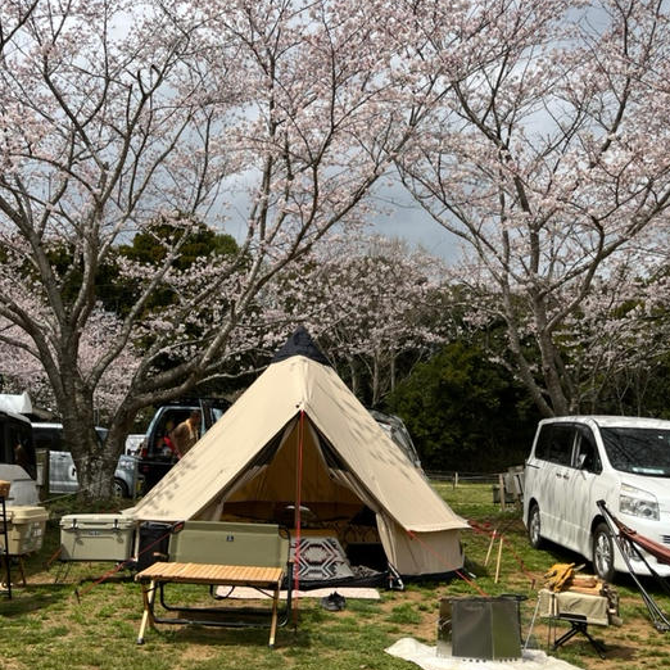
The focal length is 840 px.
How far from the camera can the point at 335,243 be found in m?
18.3

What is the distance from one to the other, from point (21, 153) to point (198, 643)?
6.33 meters

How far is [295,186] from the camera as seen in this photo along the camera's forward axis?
1207 centimetres

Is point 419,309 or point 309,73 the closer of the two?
point 309,73

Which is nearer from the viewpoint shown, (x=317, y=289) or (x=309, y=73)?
(x=309, y=73)

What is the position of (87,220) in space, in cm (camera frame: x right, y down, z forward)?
(-365, -170, 1229)

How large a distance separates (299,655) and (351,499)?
15.8 feet

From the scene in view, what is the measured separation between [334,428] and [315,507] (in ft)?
8.21

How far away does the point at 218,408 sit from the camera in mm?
15361

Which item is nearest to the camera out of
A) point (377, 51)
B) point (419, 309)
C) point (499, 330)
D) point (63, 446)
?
point (377, 51)

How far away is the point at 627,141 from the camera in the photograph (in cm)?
1087

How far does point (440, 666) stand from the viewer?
5.13 metres

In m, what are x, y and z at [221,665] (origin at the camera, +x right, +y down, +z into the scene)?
(-0.69, 2.01, 5.11)

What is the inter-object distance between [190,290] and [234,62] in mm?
5992

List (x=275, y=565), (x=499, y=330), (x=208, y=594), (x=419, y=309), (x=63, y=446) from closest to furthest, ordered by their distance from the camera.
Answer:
1. (x=275, y=565)
2. (x=208, y=594)
3. (x=63, y=446)
4. (x=419, y=309)
5. (x=499, y=330)

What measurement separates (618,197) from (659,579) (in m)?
5.87

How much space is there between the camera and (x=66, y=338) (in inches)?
450

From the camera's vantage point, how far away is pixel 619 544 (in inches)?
253

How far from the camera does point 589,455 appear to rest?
8.81 meters

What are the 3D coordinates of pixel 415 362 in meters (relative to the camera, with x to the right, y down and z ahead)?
(2.75, 0.95, 29.01)

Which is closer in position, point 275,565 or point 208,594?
point 275,565

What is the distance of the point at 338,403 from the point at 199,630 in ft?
9.89

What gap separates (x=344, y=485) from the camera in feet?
30.2
